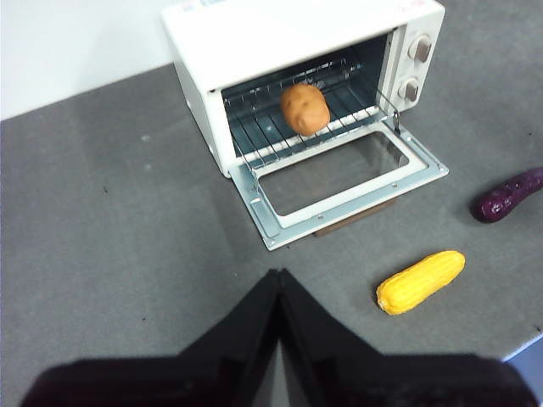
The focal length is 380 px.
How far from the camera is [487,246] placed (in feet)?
1.772

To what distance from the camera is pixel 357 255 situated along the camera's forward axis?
545 millimetres

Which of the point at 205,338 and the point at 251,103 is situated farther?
the point at 251,103

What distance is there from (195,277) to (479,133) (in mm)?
522

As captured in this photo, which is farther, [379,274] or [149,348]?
[379,274]

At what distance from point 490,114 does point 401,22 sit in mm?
282

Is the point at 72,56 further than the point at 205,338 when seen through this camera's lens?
Yes

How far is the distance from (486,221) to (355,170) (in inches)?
8.00

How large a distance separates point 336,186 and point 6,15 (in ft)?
2.016

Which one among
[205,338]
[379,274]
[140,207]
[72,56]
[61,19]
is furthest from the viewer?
[72,56]

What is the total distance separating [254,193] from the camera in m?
0.563

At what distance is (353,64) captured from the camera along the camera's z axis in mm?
678

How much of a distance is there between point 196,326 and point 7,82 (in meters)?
0.590

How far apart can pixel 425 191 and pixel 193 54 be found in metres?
0.392

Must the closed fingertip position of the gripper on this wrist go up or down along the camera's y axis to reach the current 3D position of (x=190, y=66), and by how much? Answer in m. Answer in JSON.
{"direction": "up", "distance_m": 0.205}

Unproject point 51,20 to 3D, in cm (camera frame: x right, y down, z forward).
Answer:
(-39.5, -32.0, 67.2)

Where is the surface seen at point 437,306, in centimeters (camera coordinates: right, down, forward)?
(20.5, 13.2, 49.8)

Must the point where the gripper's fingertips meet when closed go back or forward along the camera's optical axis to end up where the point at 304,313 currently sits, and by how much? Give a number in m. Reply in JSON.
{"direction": "back", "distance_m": 0.027}

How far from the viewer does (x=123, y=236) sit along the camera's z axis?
589 mm

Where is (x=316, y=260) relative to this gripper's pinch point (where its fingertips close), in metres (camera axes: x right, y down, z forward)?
(0.053, 0.051, 0.423)

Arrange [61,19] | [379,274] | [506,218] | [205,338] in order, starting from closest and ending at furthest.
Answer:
[205,338] → [379,274] → [506,218] → [61,19]

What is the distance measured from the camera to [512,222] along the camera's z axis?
0.558 meters

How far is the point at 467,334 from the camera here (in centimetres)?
47.6

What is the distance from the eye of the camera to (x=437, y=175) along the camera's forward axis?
553 millimetres

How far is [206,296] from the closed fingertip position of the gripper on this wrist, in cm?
42.6

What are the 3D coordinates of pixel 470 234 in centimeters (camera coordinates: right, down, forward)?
(27.5, 4.3, 55.2)

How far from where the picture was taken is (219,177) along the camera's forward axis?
64.2 cm
